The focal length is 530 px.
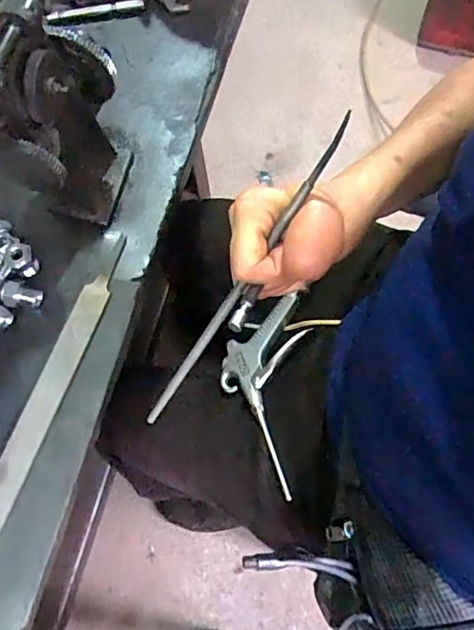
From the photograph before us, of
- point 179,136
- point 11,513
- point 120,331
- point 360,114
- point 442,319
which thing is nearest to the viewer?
point 442,319

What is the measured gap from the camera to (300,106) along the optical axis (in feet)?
4.229

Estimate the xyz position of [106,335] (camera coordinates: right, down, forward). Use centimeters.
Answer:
(-10.8, 1.6, 44.2)

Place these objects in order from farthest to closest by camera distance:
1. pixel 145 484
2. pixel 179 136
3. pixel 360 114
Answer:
pixel 360 114 → pixel 145 484 → pixel 179 136

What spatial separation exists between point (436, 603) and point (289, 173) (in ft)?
3.069

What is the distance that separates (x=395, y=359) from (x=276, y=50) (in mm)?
1194

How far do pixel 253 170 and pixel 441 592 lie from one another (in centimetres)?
94.9

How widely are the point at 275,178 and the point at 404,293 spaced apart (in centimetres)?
85.9

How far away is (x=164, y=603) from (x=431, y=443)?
2.309 ft

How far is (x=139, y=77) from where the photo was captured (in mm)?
535

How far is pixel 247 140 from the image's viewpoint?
48.06 inches

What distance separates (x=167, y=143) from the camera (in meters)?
0.507

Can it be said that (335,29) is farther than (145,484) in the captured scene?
Yes

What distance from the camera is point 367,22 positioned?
138.4cm

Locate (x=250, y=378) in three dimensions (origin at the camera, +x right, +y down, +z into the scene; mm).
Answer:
(14, 64, 560)

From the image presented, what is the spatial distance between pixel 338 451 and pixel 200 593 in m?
0.545

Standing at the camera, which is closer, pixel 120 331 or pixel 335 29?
pixel 120 331

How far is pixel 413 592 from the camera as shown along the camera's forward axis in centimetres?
44.2

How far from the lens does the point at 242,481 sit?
0.563m

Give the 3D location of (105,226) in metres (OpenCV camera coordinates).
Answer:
(-0.120, -0.082, 0.475)

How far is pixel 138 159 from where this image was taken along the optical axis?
0.500 m

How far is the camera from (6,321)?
0.436 metres

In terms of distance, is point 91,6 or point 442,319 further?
point 91,6
